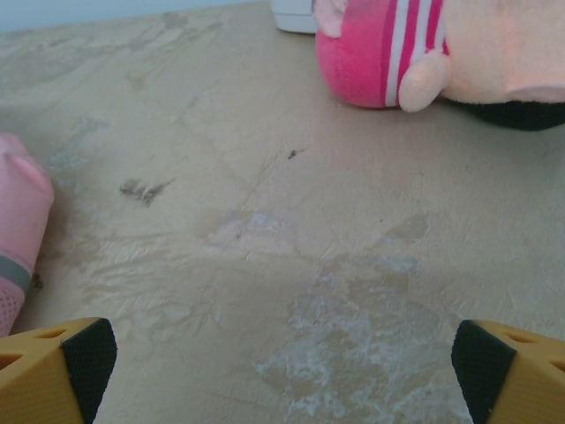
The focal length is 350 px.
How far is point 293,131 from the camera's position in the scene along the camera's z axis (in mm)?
235

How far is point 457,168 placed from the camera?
0.204m

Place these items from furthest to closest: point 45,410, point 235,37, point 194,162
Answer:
point 235,37 > point 194,162 > point 45,410

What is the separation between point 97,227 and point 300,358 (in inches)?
5.37

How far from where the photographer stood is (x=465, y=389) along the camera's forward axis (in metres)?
0.089

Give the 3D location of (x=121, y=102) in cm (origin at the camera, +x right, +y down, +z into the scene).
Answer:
(-13.0, -8.7, 27.3)

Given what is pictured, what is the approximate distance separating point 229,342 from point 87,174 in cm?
15.2

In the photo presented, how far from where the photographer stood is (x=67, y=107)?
0.271 metres

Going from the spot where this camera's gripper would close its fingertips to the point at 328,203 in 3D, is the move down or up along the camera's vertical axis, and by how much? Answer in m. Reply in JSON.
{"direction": "up", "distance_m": 0.040}

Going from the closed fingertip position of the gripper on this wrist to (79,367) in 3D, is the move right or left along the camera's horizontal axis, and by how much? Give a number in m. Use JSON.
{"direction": "left", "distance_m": 0.049}

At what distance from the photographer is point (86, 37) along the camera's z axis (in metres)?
0.349

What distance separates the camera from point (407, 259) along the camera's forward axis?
171 millimetres

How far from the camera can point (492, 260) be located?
16.7cm

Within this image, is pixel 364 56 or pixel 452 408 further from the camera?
pixel 364 56

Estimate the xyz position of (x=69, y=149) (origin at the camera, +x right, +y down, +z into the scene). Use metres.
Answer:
(-0.152, -0.043, 0.242)

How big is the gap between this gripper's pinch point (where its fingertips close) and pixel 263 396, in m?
0.060

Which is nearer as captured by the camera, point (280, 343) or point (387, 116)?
point (280, 343)

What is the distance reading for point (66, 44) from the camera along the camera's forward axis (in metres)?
0.341

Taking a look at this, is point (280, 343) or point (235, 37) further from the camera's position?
point (235, 37)

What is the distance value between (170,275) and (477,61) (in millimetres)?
195

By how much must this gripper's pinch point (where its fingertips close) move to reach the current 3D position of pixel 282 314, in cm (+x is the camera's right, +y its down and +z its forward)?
(-0.2, 1.2, 6.5)

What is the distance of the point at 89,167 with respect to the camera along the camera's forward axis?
229 mm

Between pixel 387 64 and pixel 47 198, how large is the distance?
8.12 inches

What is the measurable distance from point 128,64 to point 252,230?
222mm

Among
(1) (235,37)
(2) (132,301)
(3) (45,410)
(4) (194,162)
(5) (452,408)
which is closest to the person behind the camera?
(3) (45,410)

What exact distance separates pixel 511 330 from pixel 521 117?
16.6 centimetres

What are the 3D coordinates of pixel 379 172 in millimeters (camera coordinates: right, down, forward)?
(57, -23, 207)
